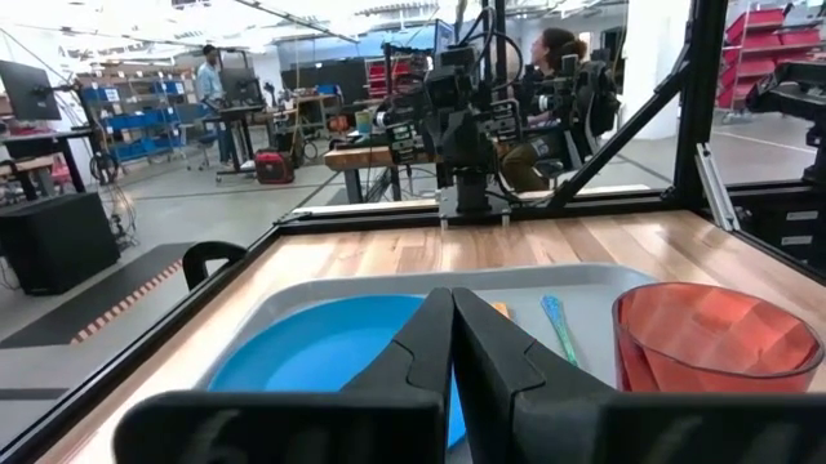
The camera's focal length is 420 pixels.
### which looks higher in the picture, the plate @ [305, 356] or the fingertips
The fingertips are higher in the picture.

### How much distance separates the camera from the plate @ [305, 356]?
16.6 inches or so.

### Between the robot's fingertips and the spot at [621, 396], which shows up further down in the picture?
In the picture, the spot at [621, 396] appears further down.

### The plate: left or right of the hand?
Left, that's it.

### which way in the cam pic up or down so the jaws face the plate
It's down.

